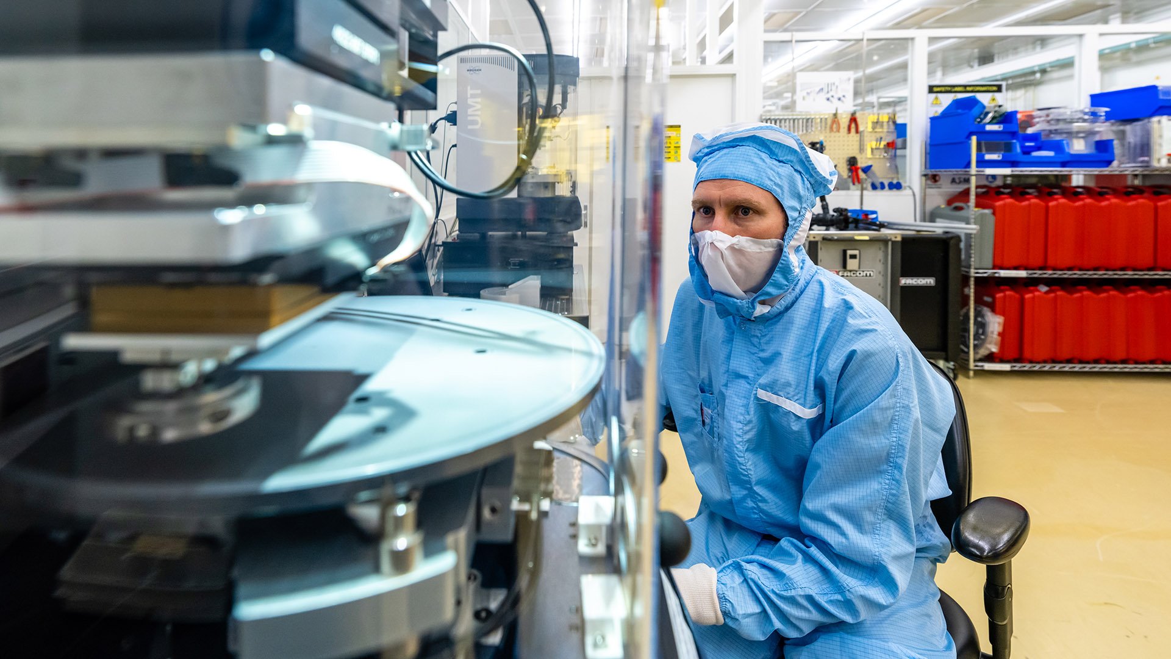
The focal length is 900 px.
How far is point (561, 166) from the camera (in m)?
1.293
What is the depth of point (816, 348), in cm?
145.8
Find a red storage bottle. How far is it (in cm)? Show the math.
Pixel: (1137, 227)
Edge pixels: (1134, 188), (1142, 269)
Apparent size = sqrt((1142 - 1134)^2 + (269 - 188)^2) = 81 px
Physical size: about 36.4 cm
Distance from the camera = focal length * physical size / apparent size = 900 * 36.4 / 81 = 404.4 cm
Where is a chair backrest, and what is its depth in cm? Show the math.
Pixel: (954, 465)
Edge pixels: (945, 372), (950, 536)
Apparent size = sqrt((950 - 945)^2 + (536 - 372)^2) = 164 px
Physical size: about 28.0 cm
Distance from the camera = focal length * physical size / apparent size = 900 * 28.0 / 164 = 153.7 cm
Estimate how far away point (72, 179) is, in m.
0.876
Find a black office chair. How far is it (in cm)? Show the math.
Pixel: (965, 531)
Edge pixels: (659, 479), (1014, 553)
Apparent size = sqrt((1014 - 659)^2 + (553 - 479)^2) = 363 px
Physical size: about 58.3 cm
Distance from the camera = focal length * physical size / apparent size = 900 * 58.3 / 363 = 144.5 cm
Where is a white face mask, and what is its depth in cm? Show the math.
Pixel: (737, 262)
Edge pixels: (691, 245), (776, 269)
Apparent size = sqrt((776 - 691)^2 + (269 - 245)^2) = 88 px
Physical size: about 14.6 cm
Distance from the camera = focal length * physical size / apparent size = 900 * 14.6 / 88 = 149.3 cm
